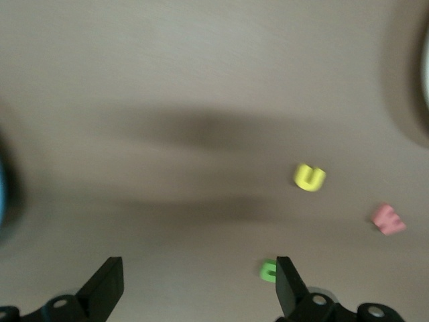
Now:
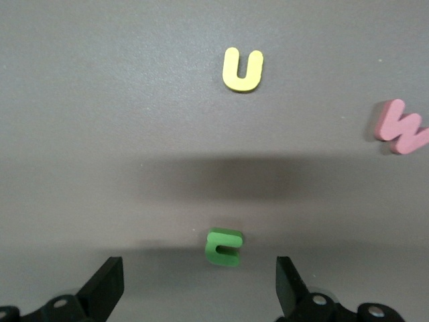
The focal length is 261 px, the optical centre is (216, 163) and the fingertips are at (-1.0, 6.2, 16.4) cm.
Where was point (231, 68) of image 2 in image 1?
[301, 176]
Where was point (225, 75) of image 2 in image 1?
[298, 180]
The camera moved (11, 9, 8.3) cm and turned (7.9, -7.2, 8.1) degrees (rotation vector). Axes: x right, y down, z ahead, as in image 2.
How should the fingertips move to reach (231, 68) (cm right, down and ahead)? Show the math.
In image 1: (301, 176)
Lens distortion: small
Corrected for the turn = (301, 176) rotated by (-7.9, 7.2, -8.1) degrees = (344, 199)
Shift in y = 199 − 68 = 131 px
Pixels from centre = 199 − 163 = 36 px
Depth = (focal length × move down − pixels from centre × move ahead) ÷ shift = (261 × 9 − 36 × 8.3) ÷ 131 = (2349 − 298.8) ÷ 131 = 2050.2 ÷ 131 = 15.7 cm
Right of the camera = (x − centre x) × depth ÷ focal length = (231 − 216) × 15.7 ÷ 261 = 0.9 cm
Down from the camera = (y − centre y) × depth ÷ focal length = (68 − 163) × 15.7 ÷ 261 = -5.7 cm
Offset = (right, down, depth) − fingertips = (0.9, -5.7, 15.7) − (-1.0, 6.2, 16.4) = (1.9, -11.9, -0.7) cm
Is that point where the fingertips would close? no
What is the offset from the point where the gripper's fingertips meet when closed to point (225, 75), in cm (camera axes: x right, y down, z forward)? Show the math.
In image 1: (298, 180)
Lens distortion: small
Corrected for the turn = (298, 180) rotated by (-7.9, 7.2, -8.1) degrees = (342, 203)
Shift in y = 203 − 75 = 128 px
Pixels from centre = 203 − 163 = 40 px
Depth = (focal length × move down − pixels from centre × move ahead) ÷ shift = (261 × 9 − 40 × 8.3) ÷ 128 = (2349 − 332) ÷ 128 = 2017 ÷ 128 = 15.8 cm
Right of the camera = (x − centre x) × depth ÷ focal length = (225 − 216) × 15.8 ÷ 261 = 0.5 cm
Down from the camera = (y − centre y) × depth ÷ focal length = (75 − 163) × 15.8 ÷ 261 = -5.3 cm
Offset = (right, down, depth) − fingertips = (0.5, -5.3, 15.8) − (-1.0, 6.2, 16.4) = (1.5, -11.5, -0.6) cm
Is that point where the fingertips would close? no
